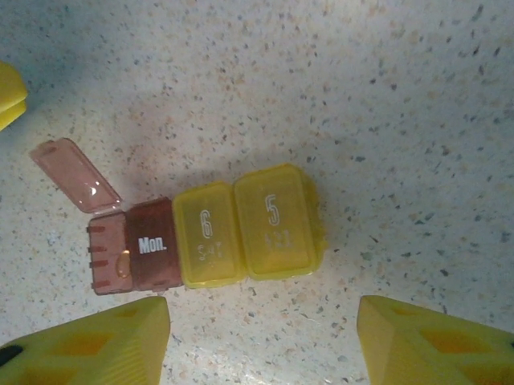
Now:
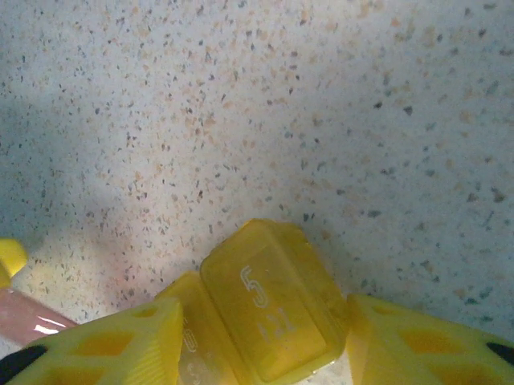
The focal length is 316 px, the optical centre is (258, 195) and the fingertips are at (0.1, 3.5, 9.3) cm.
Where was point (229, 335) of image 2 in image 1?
[239, 235]
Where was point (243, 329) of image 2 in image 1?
[252, 235]
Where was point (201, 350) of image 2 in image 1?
[214, 239]
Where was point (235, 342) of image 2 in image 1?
[243, 241]
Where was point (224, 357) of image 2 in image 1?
[230, 248]
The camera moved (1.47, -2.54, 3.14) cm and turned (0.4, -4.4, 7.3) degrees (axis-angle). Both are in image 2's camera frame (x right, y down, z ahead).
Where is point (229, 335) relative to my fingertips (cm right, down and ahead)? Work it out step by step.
In image 1: (239, 235)
Lens distortion: small
Corrected for the turn = (239, 235) rotated by (-0.4, 4.4, -7.3) degrees = (269, 238)
Disparity in y = 238 - 335 = -97 px
Pixels from centre = 238 - 195 = 43 px
Depth = (focal length × move down - pixels from centre × move ahead) / disparity = (316 × (-2.54) - 43 × 3.14) / (-97) = (-802.64 - 135.02) / (-97) = -937.66 / (-97) = 9.7 cm
Right of the camera = (x - centre x) × depth / focal length = (229 - 258) × 9.7 / 316 = -0.9 cm
Down from the camera = (y - centre y) × depth / focal length = (335 - 195) × 9.7 / 316 = 4.3 cm
From the fingertips = (right, down, depth) - fingertips = (-0.9, 4.3, 9.7) - (0.1, 3.5, 9.3) = (-1.0, 0.8, 0.4) cm
Would closing now pinch that exact spot? yes
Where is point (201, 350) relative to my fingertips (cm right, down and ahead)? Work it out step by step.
In image 1: (214, 239)
Lens distortion: small
Corrected for the turn = (214, 239) rotated by (-0.4, 4.4, -7.3) degrees = (244, 245)
Disparity in y = 245 - 350 = -105 px
Pixels from centre = 245 - 195 = 50 px
Depth = (focal length × move down - pixels from centre × move ahead) / disparity = (316 × (-2.54) - 50 × 3.14) / (-105) = (-802.64 - 157) / (-105) = -959.64 / (-105) = 9.1 cm
Right of the camera = (x - centre x) × depth / focal length = (201 - 258) × 9.1 / 316 = -1.6 cm
Down from the camera = (y - centre y) × depth / focal length = (350 - 195) × 9.1 / 316 = 4.5 cm
From the fingertips = (right, down, depth) - fingertips = (-1.6, 4.5, 9.1) - (0.1, 3.5, 9.3) = (-1.7, 1.0, -0.2) cm
Would closing now pinch that exact spot? yes
